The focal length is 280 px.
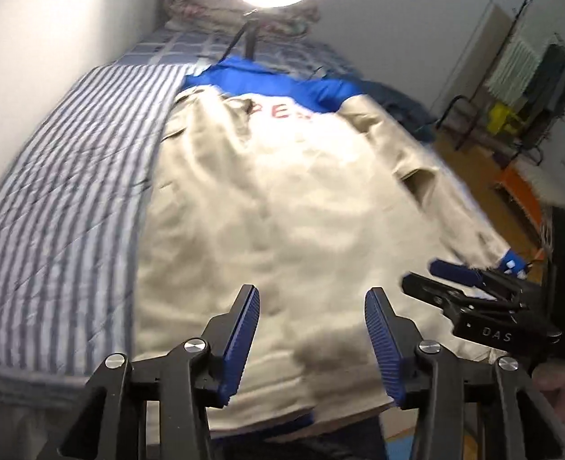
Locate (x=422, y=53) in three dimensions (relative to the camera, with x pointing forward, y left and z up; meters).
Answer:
(1.707, -1.097, 1.437)

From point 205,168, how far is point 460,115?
241.1 centimetres

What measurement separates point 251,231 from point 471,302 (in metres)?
0.235

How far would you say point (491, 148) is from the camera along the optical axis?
194.6 cm

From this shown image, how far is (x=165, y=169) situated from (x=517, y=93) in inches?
107.69

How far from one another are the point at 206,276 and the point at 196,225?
0.058m

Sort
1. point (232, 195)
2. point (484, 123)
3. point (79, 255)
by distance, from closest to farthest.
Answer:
1. point (79, 255)
2. point (232, 195)
3. point (484, 123)

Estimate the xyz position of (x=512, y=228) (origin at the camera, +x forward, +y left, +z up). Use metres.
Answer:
(1.329, -1.466, 0.000)

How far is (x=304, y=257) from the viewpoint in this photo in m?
0.317

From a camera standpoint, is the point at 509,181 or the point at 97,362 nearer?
the point at 97,362

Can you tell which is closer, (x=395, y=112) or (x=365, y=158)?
(x=365, y=158)

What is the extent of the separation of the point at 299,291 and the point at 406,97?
756 mm

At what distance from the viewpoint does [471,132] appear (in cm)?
186.3

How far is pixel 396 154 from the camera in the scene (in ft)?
1.659

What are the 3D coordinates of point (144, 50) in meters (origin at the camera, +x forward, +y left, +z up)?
(0.747, 0.510, 0.628)

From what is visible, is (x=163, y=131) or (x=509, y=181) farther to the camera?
(x=509, y=181)

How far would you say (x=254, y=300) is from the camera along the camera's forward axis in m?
0.111

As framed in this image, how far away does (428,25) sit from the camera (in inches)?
58.87

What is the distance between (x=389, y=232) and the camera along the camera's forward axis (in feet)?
1.256

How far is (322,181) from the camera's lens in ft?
1.362

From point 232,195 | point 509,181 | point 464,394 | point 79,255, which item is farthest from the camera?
point 509,181

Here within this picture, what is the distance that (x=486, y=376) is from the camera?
0.182 feet

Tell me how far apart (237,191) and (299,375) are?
227mm
